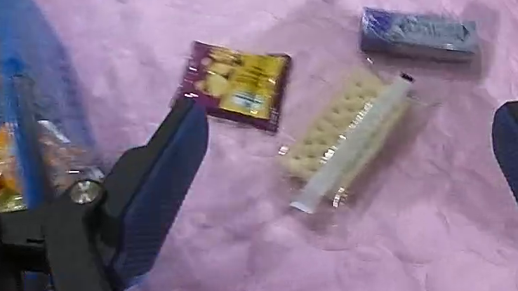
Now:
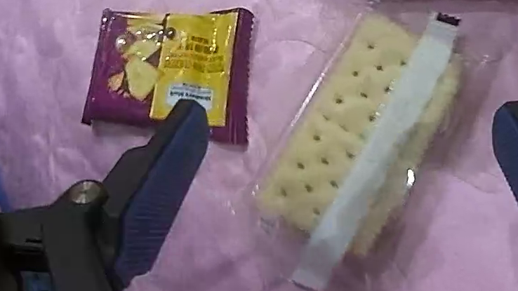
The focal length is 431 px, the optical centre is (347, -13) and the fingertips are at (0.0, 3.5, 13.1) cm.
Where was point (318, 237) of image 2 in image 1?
[310, 184]
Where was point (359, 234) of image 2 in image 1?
[334, 185]
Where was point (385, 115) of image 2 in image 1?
[359, 122]
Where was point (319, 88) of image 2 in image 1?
[324, 104]
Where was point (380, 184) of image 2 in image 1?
[351, 159]
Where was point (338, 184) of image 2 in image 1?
[326, 156]
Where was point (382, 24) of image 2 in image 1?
[367, 74]
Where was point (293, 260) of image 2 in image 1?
[293, 197]
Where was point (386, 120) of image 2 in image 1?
[359, 125]
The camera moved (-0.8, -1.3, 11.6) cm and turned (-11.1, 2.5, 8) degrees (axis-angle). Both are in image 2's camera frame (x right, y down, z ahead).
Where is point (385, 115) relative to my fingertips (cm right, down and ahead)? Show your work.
In image 1: (359, 122)
Lens distortion: small
Without the rotation = (359, 122) rotated by (11.1, -2.5, -8) degrees = (352, 33)
Parallax in y = 33 - 115 = -82 px
Pixels from centre = 33 - (-13) = 46 px
Depth = (focal length · move down - pixels from centre · move ahead) / parallax = (431 · (-1.3) - 46 · 11.6) / (-82) = (-560.3 - 533.6) / (-82) = -1093.9 / (-82) = 13.3 cm
Right of the camera ≈ 1.2 cm
Down from the camera ≈ 4.1 cm
Offset = (right, down, depth) - fingertips = (1.2, 4.1, 13.3) - (0.0, 3.5, 13.1) = (1.2, 0.6, 0.2) cm
If I closed now, would that point be between the fingertips? yes
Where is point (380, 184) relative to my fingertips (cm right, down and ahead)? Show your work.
In image 1: (351, 159)
Lens distortion: large, but it has little effect on this depth
Without the rotation = (351, 159) rotated by (11.1, -2.5, -8) degrees = (349, 67)
Parallax in y = 67 - 184 = -117 px
Pixels from centre = 67 - (-13) = 80 px
Depth = (focal length · move down - pixels from centre · move ahead) / parallax = (431 · (-1.3) - 80 · 11.6) / (-117) = (-560.3 - 928) / (-117) = -1488.3 / (-117) = 12.7 cm
Right of the camera ≈ 1.1 cm
Down from the camera ≈ 6.3 cm
Offset = (right, down, depth) - fingertips = (1.1, 6.3, 12.7) - (0.0, 3.5, 13.1) = (1.1, 2.8, -0.4) cm
If I closed now, would that point be between the fingertips? no
